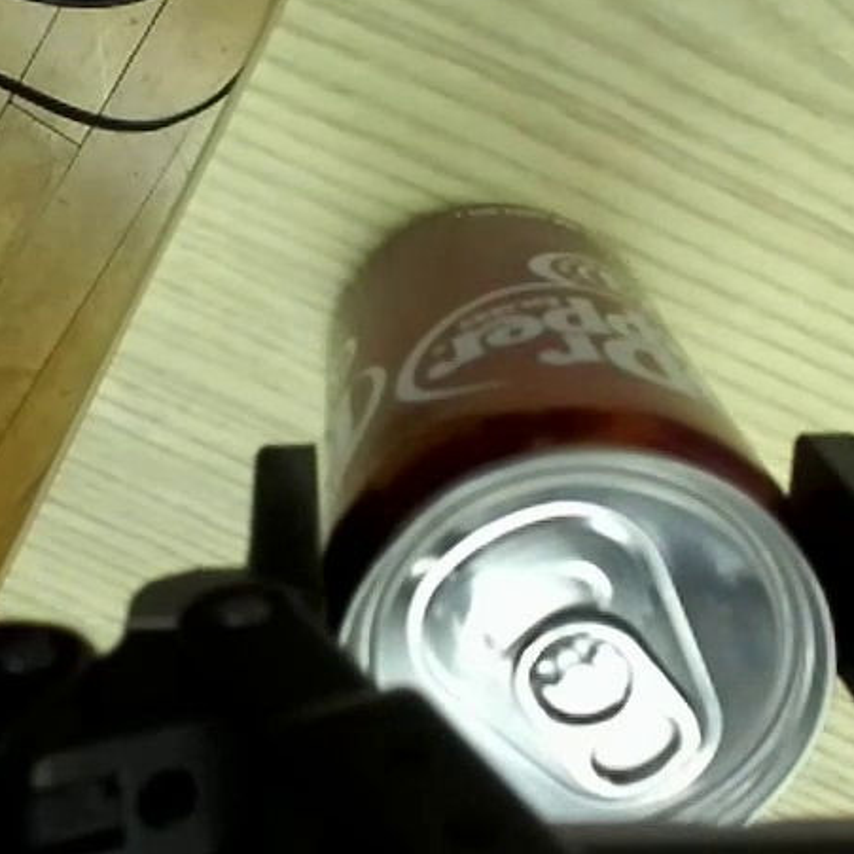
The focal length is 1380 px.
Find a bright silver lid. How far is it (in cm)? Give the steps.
Location: (591, 599)
Edge pixels: (443, 492), (792, 774)
Size in the image = √((792 - 443)² + (774 - 492)²) = 449 px
True size ≈ 5.1 cm
Distance from the camera = focal length · true size / size in the image = 1380 · 5.1 / 449 = 15.7 cm
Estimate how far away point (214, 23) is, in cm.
96.9
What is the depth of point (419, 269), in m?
0.212
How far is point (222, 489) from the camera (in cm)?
25.6
